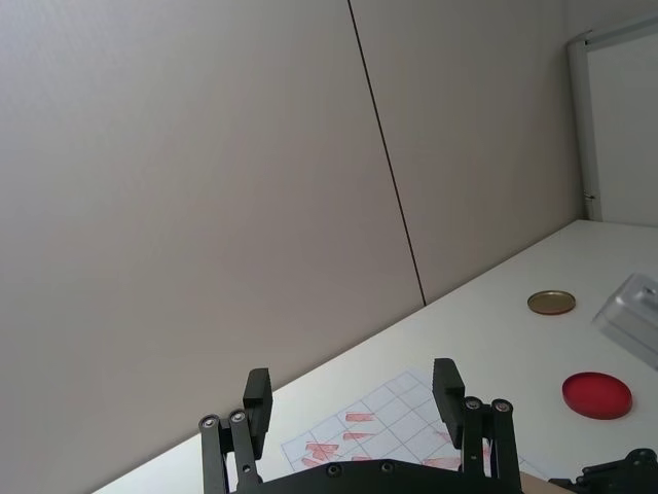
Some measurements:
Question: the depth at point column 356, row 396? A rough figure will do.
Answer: The camera sees point column 356, row 396 at a depth of 53 cm.

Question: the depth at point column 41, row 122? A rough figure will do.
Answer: The camera sees point column 41, row 122 at a depth of 43 cm.

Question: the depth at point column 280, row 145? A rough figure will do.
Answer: The camera sees point column 280, row 145 at a depth of 56 cm.

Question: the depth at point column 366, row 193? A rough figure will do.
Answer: The camera sees point column 366, row 193 at a depth of 63 cm.

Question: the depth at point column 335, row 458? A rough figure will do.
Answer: The camera sees point column 335, row 458 at a depth of 45 cm.

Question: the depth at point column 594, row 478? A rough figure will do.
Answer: The camera sees point column 594, row 478 at a depth of 30 cm.

